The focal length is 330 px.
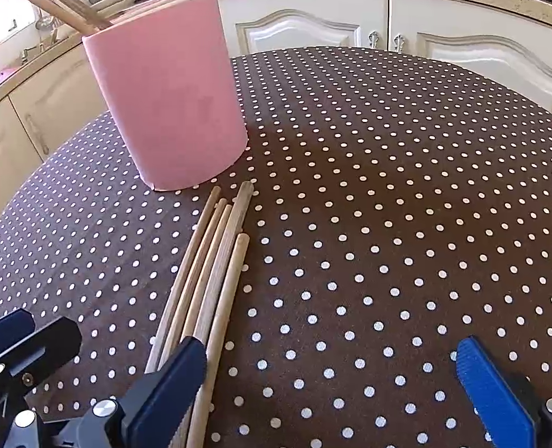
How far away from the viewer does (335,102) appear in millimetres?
242

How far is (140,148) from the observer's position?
18.2 centimetres

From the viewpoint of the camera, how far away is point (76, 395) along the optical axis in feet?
0.390

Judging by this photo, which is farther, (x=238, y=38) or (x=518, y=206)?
(x=238, y=38)

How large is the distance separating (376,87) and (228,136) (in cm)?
14.1

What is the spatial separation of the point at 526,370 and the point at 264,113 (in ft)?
0.783

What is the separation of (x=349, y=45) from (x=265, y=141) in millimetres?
457

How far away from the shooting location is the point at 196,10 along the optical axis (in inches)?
5.37

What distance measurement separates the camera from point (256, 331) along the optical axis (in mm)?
128

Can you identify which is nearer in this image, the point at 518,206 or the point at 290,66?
the point at 518,206

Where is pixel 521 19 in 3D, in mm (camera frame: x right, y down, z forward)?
(348, -328, 316)

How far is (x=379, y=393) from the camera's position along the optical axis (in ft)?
0.332

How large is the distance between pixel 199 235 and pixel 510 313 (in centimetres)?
15.3

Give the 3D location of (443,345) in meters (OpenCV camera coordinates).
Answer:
(0.063, 0.047, 0.107)

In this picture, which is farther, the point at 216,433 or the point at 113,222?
the point at 113,222

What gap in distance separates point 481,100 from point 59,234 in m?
0.350

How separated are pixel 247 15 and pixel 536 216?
0.695 meters

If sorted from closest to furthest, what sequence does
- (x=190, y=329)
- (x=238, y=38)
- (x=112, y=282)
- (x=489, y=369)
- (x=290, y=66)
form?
(x=489, y=369), (x=190, y=329), (x=112, y=282), (x=290, y=66), (x=238, y=38)

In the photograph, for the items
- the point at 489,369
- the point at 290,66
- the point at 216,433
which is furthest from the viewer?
the point at 290,66

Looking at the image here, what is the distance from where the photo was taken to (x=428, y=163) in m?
0.178

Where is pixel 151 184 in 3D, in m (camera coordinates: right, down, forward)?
(-0.083, -0.027, 0.204)

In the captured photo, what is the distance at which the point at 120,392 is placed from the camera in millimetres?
118

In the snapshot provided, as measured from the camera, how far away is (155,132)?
0.171m
